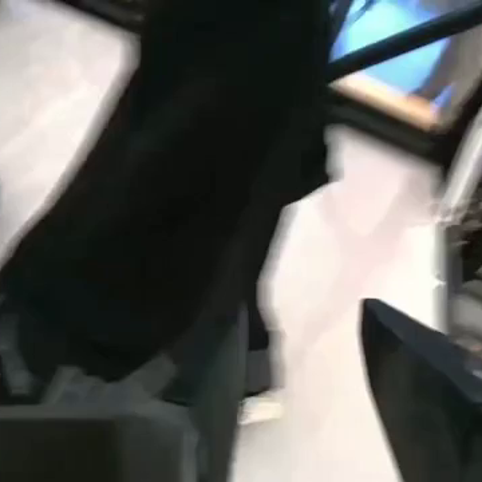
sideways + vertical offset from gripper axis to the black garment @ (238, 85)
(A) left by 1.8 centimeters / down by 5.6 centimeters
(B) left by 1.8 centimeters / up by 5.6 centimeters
(B)
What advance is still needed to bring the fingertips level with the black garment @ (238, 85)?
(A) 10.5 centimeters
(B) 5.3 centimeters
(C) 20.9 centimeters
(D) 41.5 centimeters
(B)
